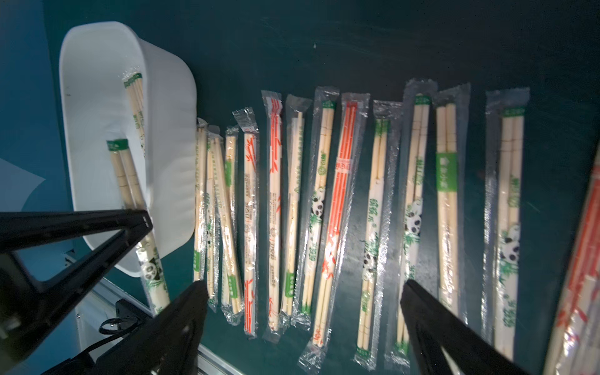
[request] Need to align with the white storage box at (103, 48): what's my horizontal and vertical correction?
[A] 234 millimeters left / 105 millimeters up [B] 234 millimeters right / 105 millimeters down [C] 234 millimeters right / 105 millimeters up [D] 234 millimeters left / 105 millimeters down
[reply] A
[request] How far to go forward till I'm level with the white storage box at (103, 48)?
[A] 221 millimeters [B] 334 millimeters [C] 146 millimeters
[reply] A
